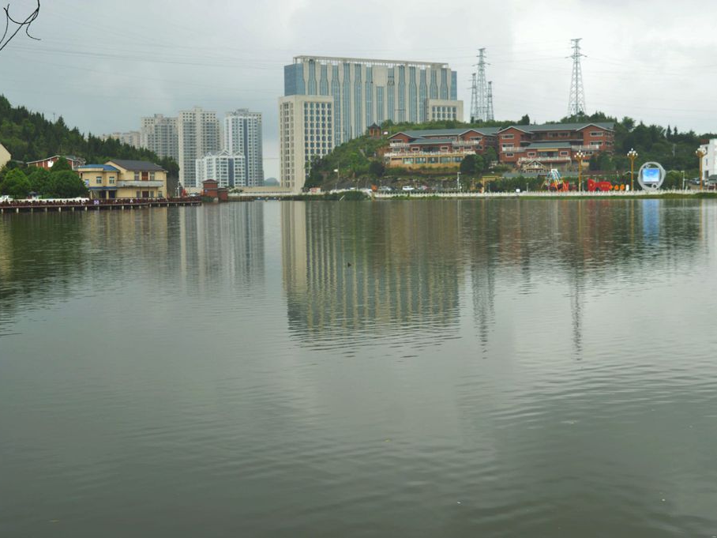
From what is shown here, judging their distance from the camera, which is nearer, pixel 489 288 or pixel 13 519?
pixel 13 519

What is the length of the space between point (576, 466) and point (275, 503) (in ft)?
10.9

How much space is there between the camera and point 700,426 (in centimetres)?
1078

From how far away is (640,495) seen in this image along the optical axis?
8551 millimetres

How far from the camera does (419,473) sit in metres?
9.20

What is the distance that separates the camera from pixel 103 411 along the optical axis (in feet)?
39.2

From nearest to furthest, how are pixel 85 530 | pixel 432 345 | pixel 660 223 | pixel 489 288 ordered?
pixel 85 530 < pixel 432 345 < pixel 489 288 < pixel 660 223

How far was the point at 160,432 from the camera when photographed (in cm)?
1086

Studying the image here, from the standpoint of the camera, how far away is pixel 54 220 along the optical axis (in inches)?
3069

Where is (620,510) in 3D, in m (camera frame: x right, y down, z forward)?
(2.51, 2.31, 8.21)

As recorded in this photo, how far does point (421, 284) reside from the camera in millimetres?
24895

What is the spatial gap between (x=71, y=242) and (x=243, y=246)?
35.2ft

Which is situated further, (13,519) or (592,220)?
(592,220)

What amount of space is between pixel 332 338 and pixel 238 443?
6789 millimetres

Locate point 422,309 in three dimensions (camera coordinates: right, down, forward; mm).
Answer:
(1518, 963, 20405)

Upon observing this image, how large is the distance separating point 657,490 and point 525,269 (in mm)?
20774

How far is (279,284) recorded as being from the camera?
2621cm

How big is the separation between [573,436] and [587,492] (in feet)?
5.89

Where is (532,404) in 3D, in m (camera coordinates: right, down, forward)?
(2.41, 1.88, 11.83)

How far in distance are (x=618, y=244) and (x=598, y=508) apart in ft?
106

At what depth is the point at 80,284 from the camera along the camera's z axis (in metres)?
26.9

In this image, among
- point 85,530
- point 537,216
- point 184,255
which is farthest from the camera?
point 537,216

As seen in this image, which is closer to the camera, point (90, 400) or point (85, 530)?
point (85, 530)
